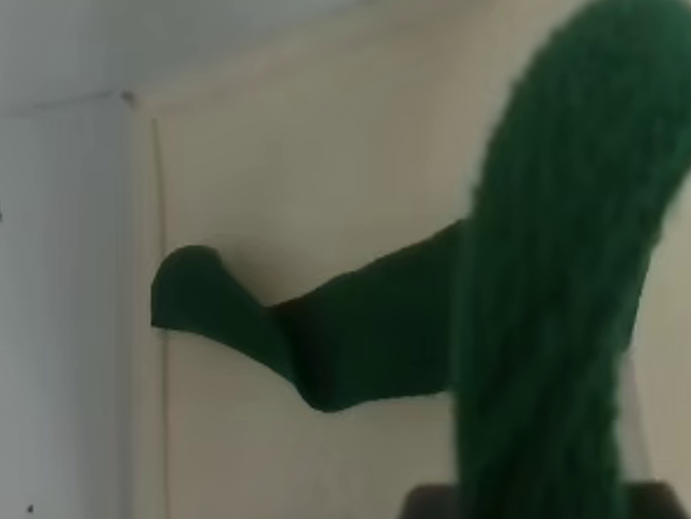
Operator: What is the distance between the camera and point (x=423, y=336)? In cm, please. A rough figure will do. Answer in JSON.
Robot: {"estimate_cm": 40}
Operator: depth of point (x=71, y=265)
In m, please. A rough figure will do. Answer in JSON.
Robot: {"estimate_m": 0.51}
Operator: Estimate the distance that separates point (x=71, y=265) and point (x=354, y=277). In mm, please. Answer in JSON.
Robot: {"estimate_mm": 128}
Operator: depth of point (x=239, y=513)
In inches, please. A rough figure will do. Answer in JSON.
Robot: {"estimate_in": 18}
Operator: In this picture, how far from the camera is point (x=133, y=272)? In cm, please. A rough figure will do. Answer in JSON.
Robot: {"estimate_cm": 51}
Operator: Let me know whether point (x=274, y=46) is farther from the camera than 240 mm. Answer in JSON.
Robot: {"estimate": true}
